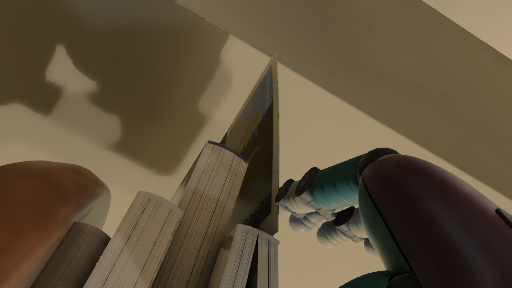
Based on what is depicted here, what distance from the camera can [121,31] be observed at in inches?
14.98

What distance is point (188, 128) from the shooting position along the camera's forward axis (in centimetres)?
43.6

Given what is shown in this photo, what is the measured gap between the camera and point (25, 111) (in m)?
0.47

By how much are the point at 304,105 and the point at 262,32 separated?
7.7 centimetres

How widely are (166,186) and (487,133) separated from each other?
1.246 ft

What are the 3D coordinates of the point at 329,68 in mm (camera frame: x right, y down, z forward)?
(70, -72, 406)

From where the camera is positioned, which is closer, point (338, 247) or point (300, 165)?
point (300, 165)

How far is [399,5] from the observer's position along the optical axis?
0.67 metres

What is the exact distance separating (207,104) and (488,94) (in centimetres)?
41.3

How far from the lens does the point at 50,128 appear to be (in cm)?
47.6

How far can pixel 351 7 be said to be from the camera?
55.1cm

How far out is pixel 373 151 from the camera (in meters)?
0.14

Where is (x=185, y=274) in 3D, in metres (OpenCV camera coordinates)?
(-0.030, 0.055, 0.178)

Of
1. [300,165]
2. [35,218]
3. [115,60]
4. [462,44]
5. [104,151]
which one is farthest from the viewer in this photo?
[462,44]

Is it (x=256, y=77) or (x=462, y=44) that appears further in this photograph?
(x=462, y=44)

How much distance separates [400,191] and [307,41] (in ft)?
1.08

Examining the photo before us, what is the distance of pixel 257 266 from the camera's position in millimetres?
178

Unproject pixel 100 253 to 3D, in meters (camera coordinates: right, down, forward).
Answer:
(-0.052, 0.037, 0.143)

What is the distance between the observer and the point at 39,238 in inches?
4.29

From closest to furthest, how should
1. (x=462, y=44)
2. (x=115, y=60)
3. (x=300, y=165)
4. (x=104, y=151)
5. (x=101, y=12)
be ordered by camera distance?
(x=101, y=12) < (x=115, y=60) < (x=300, y=165) < (x=104, y=151) < (x=462, y=44)

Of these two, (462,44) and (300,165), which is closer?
(300,165)

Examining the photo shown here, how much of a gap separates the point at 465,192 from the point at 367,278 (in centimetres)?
3.5

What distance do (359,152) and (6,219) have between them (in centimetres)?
34.9
